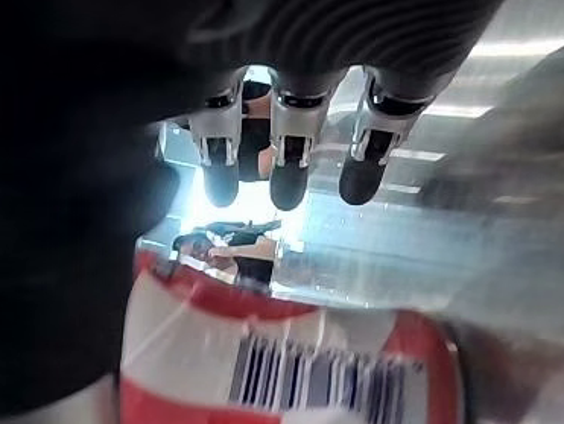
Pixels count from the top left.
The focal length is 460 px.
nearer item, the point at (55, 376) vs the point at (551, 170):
point at (55, 376)
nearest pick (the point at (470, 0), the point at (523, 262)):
point at (470, 0)
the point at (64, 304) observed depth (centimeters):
6.0
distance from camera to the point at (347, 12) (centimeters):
7.5
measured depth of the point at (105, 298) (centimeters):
6.4
